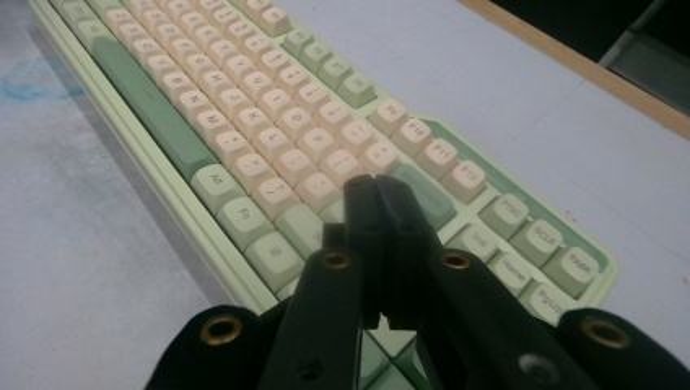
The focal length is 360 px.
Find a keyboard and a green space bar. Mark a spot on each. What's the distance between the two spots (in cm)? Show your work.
Keyboard: pixel (249, 119), depth: about 19.0 cm
Green space bar: pixel (181, 143), depth: about 17.5 cm
Offset in the image plane: about 3.4 cm
Depth offset = 19.0 - 17.5 = 1.5 cm
Total distance = sqrt(offset in the image plane^2 + depth offset^2) = sqrt(3.4^2 + 1.5^2) = 3.7 cm
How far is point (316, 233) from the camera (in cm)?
15.6
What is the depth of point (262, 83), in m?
0.207
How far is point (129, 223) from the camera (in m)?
0.175
